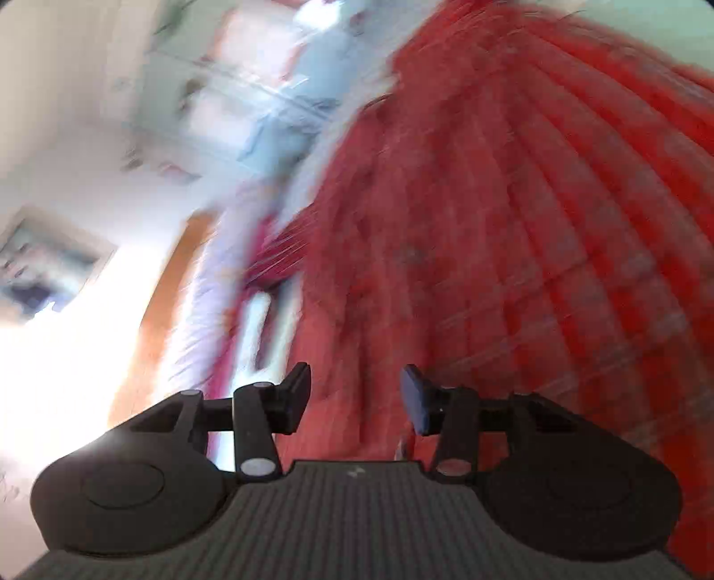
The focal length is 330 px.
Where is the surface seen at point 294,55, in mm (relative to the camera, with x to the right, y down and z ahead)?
(-459, -1615, 1747)

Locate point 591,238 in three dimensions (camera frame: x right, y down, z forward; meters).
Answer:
(0.113, -0.030, 0.135)

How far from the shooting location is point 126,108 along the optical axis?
189.6 cm

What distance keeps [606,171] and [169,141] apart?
3.00 metres

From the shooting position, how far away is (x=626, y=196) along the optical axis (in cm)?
12.0

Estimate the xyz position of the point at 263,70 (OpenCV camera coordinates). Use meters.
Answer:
(-0.695, -1.572, 1.829)

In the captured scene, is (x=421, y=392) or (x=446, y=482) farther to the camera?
(x=421, y=392)

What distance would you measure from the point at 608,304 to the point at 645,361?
0.03 meters

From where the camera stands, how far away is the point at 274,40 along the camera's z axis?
1651mm

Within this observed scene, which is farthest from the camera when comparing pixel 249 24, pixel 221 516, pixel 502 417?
pixel 249 24

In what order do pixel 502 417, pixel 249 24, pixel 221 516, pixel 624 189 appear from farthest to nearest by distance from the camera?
pixel 249 24
pixel 624 189
pixel 502 417
pixel 221 516

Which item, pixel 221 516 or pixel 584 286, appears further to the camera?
pixel 584 286

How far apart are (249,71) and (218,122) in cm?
49.6

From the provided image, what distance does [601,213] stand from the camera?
13.2 centimetres

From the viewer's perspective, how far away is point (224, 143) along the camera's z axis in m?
2.29

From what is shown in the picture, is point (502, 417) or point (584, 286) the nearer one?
point (502, 417)

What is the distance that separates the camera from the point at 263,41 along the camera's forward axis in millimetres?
1651

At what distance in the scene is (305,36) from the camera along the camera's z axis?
1639mm

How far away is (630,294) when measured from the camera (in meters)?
0.11

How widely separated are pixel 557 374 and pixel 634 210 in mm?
88

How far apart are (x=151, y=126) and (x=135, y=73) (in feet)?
1.69

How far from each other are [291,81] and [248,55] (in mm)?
377

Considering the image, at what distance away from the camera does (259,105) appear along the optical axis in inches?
80.44
